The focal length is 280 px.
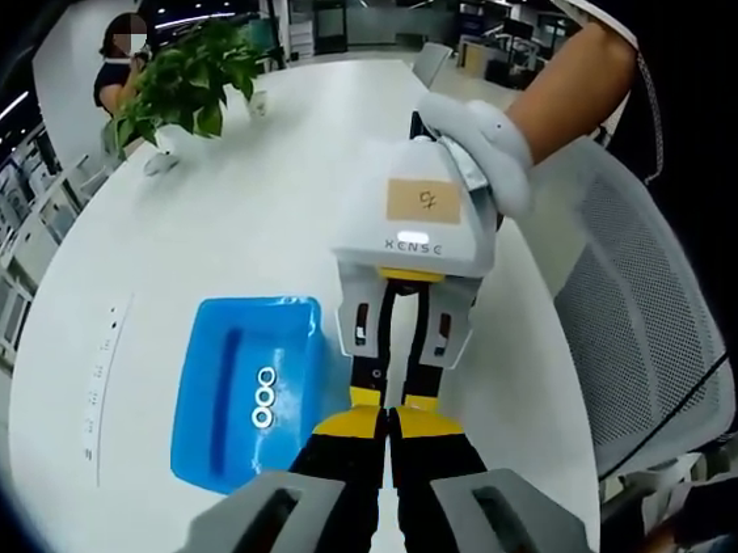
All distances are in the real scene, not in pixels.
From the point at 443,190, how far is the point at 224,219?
0.39 meters

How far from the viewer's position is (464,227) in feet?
0.29

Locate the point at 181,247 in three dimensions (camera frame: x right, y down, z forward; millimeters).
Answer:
(-289, -46, 353)

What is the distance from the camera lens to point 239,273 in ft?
1.04

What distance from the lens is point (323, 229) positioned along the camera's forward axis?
35.3cm

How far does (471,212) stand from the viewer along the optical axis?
90mm

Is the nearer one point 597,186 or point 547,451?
point 547,451

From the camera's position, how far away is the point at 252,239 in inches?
13.84

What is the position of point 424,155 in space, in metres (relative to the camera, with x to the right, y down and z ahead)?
(0.020, -0.045, 0.095)

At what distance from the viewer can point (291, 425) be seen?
0.681 feet

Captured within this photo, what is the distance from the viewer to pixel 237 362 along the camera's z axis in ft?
0.80

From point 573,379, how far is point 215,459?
358mm

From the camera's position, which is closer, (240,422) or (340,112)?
(240,422)

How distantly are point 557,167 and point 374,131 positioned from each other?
0.38m

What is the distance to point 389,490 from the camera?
6.79 inches

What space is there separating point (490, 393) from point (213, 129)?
63.4cm

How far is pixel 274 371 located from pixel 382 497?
0.15 metres

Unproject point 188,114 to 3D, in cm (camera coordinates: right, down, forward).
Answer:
(-35.5, -31.2, 38.1)

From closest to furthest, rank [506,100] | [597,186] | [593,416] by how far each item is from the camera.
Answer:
1. [593,416]
2. [597,186]
3. [506,100]

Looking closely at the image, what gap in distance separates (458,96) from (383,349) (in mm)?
3812

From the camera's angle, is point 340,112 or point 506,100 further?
point 506,100

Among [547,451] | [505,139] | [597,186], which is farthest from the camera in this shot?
[597,186]

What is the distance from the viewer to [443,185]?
0.09m
